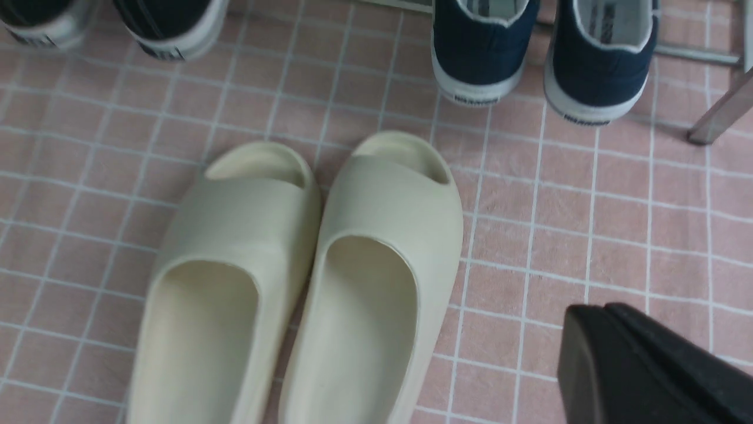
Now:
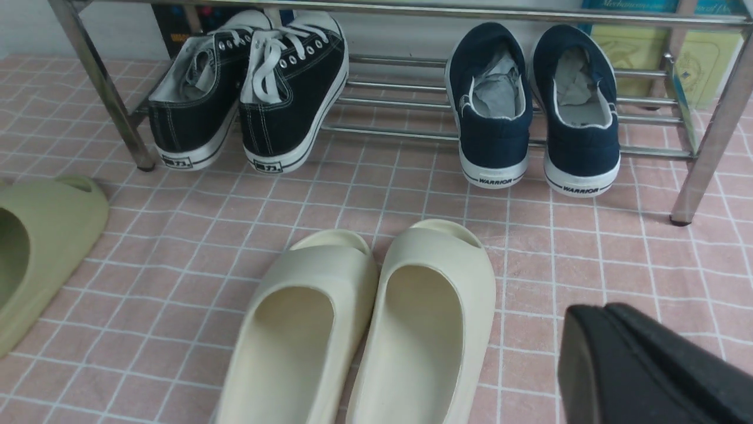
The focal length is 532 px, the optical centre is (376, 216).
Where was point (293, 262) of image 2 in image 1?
[207, 213]
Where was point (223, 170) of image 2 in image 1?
[116, 26]
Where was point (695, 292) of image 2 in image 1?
[695, 244]
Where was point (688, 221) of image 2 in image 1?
[709, 141]
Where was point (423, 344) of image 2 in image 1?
[371, 307]
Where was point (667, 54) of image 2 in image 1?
out of view
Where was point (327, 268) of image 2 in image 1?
[250, 230]
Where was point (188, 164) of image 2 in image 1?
[48, 43]
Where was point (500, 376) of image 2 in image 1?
[457, 344]
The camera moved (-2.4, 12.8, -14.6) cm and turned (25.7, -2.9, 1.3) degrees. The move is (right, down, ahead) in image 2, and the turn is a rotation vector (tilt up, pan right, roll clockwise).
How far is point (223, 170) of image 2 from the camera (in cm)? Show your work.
Match in image 1: (116, 26)
Lens distortion: small
With the camera's turn undone = (116, 26) rotated by (-25.7, 2.9, -1.3) degrees = (160, 279)
Disparity in y = 279 - 170 = 109 px
Pixels from centre = 279 - 216 = 63 px
Depth = (focal length * move down - pixels from centre * move ahead) / disparity = (532 * 12.8 - 63 * (-14.6)) / 109 = (6809.6 - (-919.8)) / 109 = 7729.4 / 109 = 70.9 cm
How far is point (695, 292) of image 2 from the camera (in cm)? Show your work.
Match in image 1: (695, 244)
Lens distortion: small
With the camera's turn undone = (695, 244) rotated by (-25.7, 2.9, -1.3) degrees = (784, 504)
Disparity in y = 504 - 292 = 212 px
Pixels from centre = 504 - 216 = 288 px
Depth = (focal length * move down - pixels from centre * move ahead) / disparity = (532 * 12.8 - 288 * (-14.6)) / 212 = (6809.6 - (-4204.8)) / 212 = 11014.4 / 212 = 52.0 cm
